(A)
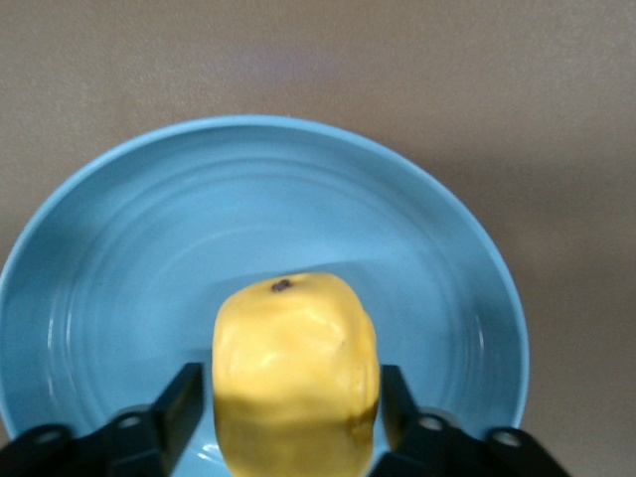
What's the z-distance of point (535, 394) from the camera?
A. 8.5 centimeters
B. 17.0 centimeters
B
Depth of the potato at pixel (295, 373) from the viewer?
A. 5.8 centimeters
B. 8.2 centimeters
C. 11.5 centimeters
C
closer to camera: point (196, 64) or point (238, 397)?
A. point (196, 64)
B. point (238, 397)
B
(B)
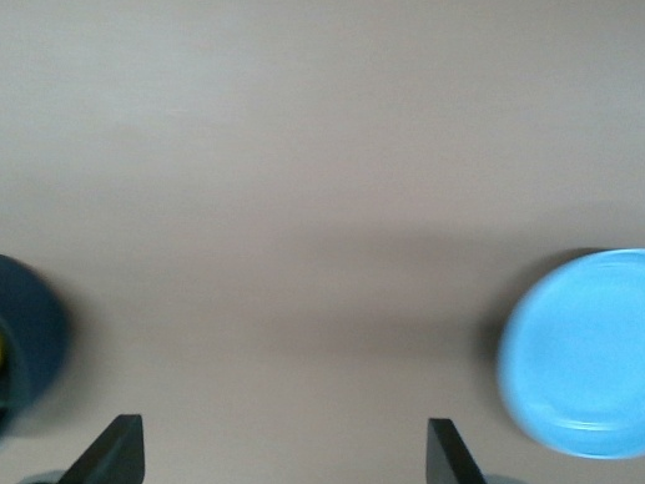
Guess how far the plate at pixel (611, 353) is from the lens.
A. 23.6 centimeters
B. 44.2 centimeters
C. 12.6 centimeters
B
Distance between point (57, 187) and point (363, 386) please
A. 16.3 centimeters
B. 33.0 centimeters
B
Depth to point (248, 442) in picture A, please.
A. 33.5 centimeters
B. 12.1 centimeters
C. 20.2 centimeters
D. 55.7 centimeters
B
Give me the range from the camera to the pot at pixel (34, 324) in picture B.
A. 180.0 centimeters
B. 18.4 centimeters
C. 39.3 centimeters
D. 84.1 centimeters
C
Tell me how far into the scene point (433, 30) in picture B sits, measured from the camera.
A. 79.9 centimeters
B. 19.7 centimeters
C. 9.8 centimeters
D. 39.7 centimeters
D
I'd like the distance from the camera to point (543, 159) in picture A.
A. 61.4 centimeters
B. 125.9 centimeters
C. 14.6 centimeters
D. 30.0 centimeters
C
